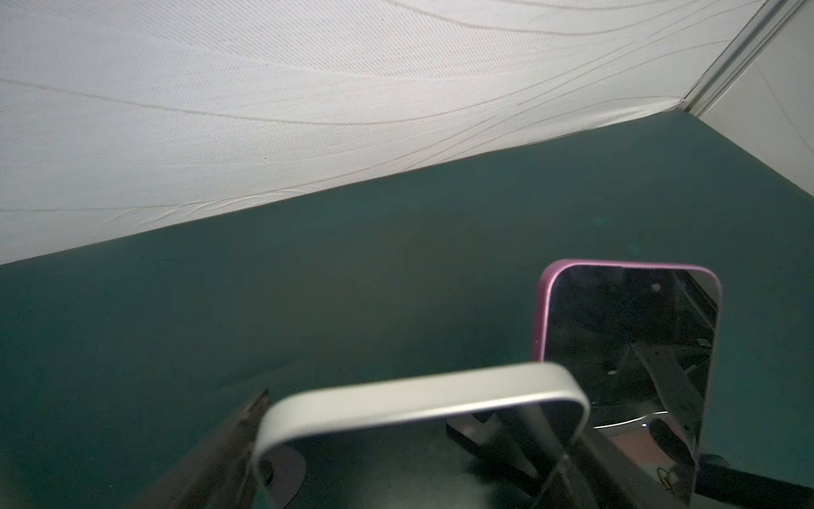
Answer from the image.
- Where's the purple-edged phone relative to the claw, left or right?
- Pretty sure it's right.
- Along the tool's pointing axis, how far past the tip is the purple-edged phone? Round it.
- 2 centimeters in the pointing direction.
